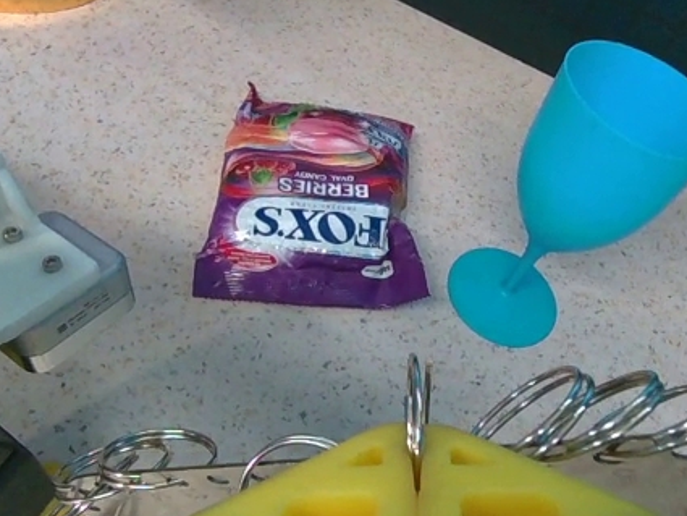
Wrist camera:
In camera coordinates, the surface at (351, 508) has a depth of 7.3 cm.
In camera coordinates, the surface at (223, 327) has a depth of 34.9 cm.
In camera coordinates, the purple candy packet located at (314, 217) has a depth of 36.5 cm.
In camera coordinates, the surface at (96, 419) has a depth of 30.8 cm.
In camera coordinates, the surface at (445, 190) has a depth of 45.0 cm.
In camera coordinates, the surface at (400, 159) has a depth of 41.4 cm.
